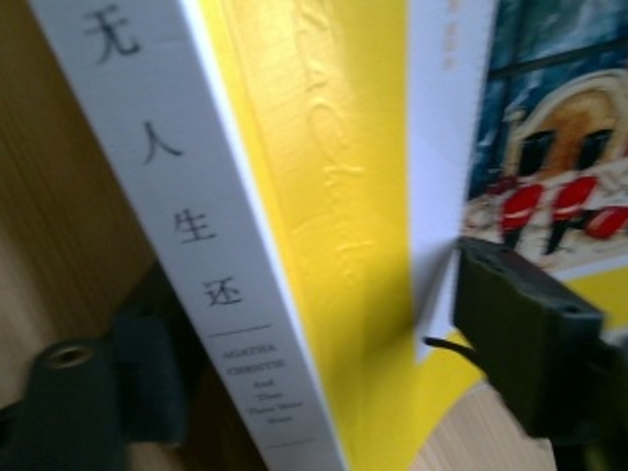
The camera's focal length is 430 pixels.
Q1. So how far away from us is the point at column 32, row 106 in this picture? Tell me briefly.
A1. 10.3 cm.

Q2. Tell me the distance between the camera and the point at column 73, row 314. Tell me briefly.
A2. About 9.2 cm.

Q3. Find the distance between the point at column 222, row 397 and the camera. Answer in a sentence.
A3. I'd say 10.1 cm.

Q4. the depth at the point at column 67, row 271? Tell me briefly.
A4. About 9.4 cm.

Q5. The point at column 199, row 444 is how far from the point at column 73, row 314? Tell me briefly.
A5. Close to 3.9 cm.

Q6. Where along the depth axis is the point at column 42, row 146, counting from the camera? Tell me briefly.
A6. Around 10.1 cm.

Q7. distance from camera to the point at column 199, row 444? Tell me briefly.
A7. Close to 9.1 cm.

